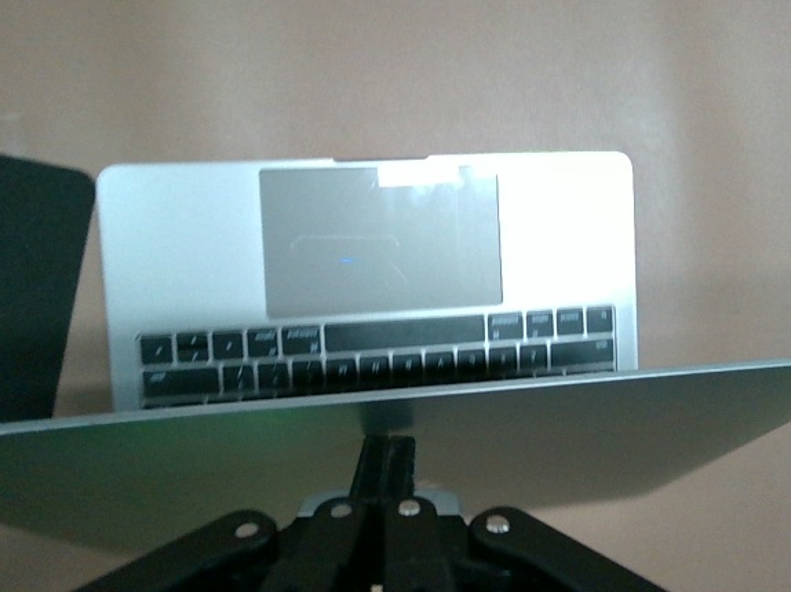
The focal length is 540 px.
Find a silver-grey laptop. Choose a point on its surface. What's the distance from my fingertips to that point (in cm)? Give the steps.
Where the fingertips would meet: pixel (389, 469), depth ~ 16.4 cm
Silver-grey laptop: pixel (268, 281), depth ~ 29.6 cm
Forward = object depth - fingertip depth = 29.6 - 16.4 = 13.2 cm
Right of the fingertips ~ -7.6 cm
Down from the fingertips ~ -5.4 cm
Distance = sqrt(forward**2 + right**2 + down**2) = sqrt(13.2**2 + (-7.6)**2 + (-5.4)**2) = 16.2 cm
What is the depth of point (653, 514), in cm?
33.6
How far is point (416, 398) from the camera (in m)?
0.145
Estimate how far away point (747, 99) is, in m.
0.340
